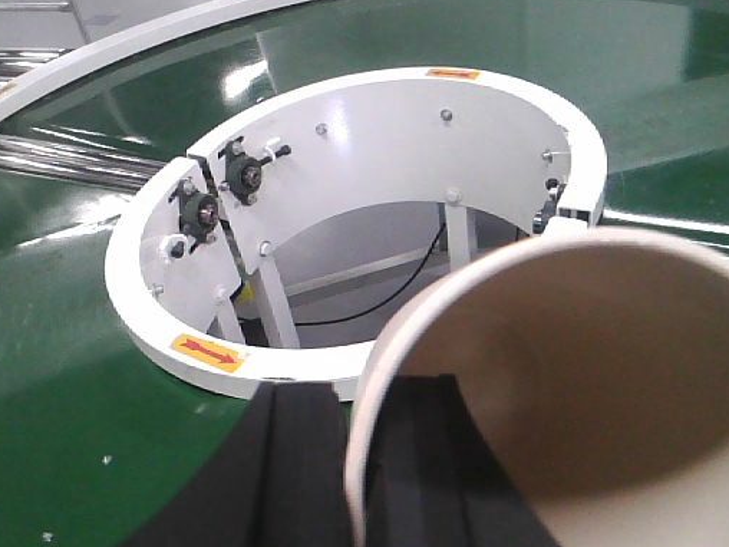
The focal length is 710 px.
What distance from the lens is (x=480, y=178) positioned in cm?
110.0

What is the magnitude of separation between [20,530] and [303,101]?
2.301ft

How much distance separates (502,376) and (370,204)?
1.003 metres

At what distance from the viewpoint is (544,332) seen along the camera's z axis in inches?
7.10

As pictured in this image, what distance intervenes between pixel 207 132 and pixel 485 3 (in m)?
0.604

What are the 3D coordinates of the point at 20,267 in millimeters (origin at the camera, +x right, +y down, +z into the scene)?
(-437, -8, 902)

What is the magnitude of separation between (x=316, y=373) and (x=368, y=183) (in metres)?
0.591

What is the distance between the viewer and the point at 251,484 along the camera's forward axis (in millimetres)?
91

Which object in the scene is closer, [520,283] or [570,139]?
[520,283]

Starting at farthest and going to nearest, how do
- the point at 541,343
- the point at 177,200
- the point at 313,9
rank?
the point at 313,9 → the point at 177,200 → the point at 541,343

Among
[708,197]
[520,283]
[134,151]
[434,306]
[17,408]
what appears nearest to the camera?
[434,306]

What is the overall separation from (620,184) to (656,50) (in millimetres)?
369

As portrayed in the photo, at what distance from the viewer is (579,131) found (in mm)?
869

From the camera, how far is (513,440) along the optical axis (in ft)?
0.632

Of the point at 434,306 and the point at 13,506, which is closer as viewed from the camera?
the point at 434,306

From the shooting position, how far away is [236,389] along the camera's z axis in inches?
25.95

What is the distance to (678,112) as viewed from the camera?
37.16 inches

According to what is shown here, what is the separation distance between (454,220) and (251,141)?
0.370m

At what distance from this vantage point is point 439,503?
88 mm

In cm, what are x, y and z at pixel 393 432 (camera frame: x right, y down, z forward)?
(0.4, 2.3, 10.5)

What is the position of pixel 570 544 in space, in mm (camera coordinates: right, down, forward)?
(48, 63, 169)

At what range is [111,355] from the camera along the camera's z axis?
0.749m
